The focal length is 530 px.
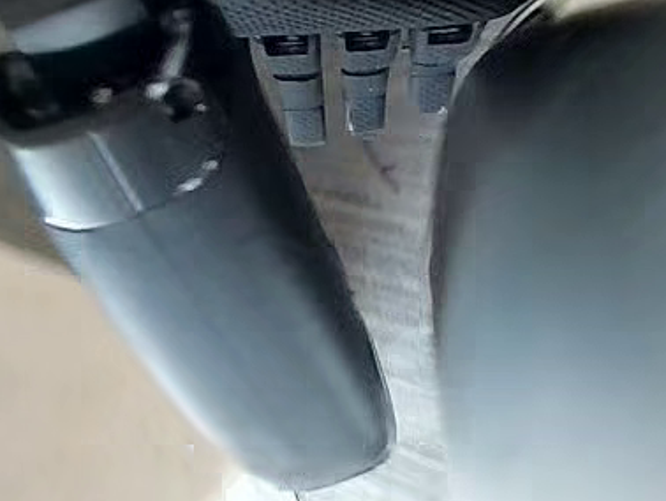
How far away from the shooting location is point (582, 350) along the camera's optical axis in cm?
7.4

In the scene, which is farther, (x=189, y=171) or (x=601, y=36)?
(x=601, y=36)

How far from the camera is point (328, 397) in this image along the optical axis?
7.7 cm

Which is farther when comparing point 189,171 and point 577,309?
point 577,309

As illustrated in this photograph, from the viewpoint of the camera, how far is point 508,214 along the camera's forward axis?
8.6 centimetres

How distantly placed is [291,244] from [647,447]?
48mm

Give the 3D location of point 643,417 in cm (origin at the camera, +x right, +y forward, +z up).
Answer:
(3.6, 6.7, -1.9)

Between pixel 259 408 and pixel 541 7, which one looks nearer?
pixel 259 408

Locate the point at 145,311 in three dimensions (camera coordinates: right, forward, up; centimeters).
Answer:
(-2.2, 6.2, -0.7)

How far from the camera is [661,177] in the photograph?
0.070 metres

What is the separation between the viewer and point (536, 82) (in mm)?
91

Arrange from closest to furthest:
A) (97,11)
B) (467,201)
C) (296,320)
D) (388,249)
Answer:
1. (97,11)
2. (296,320)
3. (467,201)
4. (388,249)

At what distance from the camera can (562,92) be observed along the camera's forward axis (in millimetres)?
85

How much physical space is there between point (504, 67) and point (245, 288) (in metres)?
0.069

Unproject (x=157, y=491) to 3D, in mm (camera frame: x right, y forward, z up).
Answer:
(-172, 536, -234)

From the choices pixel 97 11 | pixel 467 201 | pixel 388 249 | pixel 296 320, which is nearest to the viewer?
pixel 97 11

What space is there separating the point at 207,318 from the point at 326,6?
0.043 metres

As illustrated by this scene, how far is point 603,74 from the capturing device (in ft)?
0.264

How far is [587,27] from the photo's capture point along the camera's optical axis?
8.8 cm

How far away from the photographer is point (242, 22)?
0.070 m

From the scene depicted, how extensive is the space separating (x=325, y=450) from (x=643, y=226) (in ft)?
0.175
